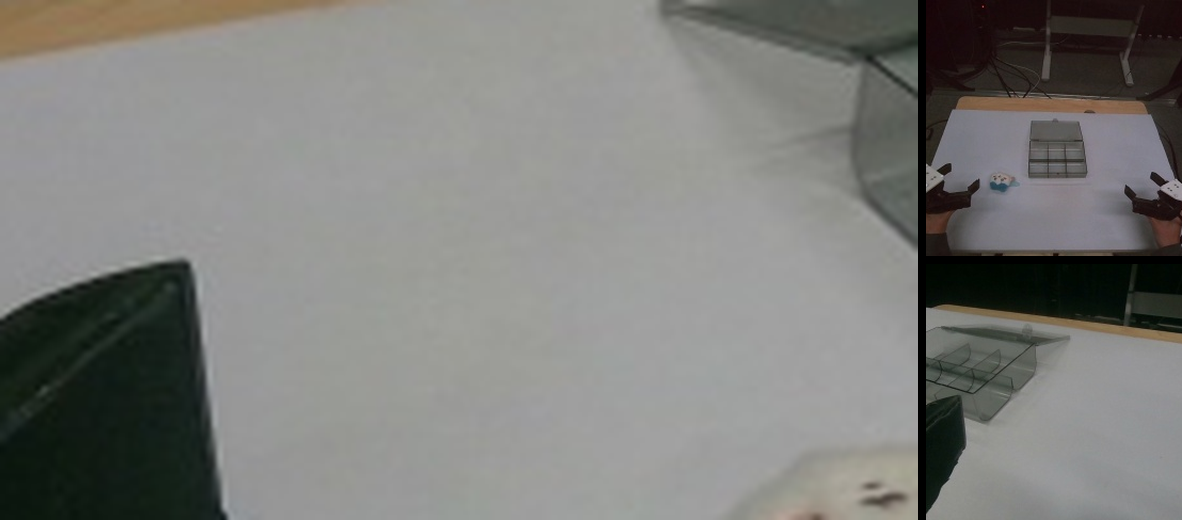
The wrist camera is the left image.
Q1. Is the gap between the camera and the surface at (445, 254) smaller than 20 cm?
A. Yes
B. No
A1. B

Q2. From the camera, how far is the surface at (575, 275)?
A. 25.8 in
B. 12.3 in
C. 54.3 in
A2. B

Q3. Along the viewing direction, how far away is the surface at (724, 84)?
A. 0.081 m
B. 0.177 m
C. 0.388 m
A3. C

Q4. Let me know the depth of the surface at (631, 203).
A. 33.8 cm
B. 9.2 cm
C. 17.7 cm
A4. A

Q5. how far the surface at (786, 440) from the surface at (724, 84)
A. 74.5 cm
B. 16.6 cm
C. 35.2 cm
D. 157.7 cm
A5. B

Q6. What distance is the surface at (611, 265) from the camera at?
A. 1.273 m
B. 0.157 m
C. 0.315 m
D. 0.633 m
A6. C

